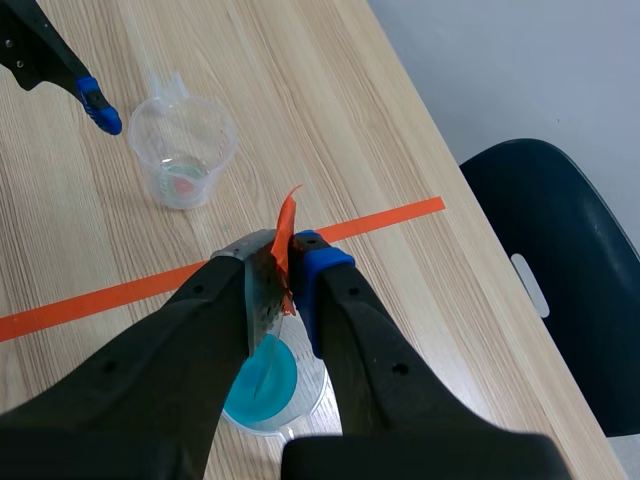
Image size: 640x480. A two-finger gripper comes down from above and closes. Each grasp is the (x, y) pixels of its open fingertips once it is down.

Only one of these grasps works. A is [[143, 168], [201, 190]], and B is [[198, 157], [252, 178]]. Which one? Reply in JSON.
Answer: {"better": "B", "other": "too_narrow"}

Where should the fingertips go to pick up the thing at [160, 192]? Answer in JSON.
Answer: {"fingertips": [[197, 143], [254, 145]]}

